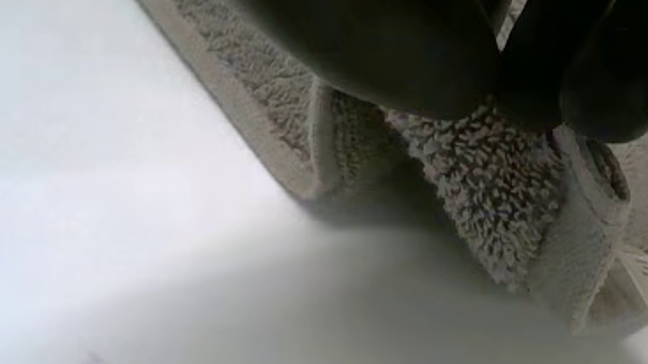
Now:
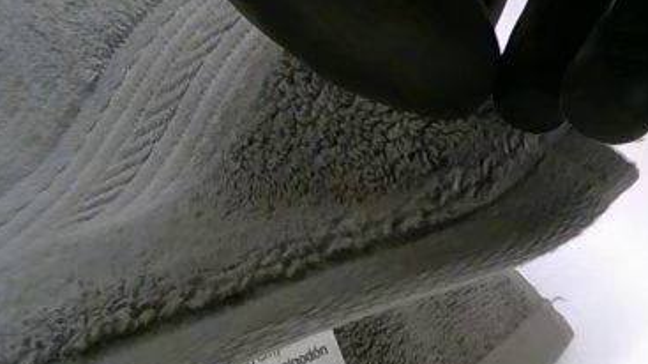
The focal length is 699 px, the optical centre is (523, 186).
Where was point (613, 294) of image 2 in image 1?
out of view
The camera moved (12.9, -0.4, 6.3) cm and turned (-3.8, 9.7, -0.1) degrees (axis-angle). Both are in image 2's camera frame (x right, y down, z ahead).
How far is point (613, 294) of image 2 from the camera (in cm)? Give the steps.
In image 1: out of view, so can't triangulate
Depth ≈ 33.3 cm
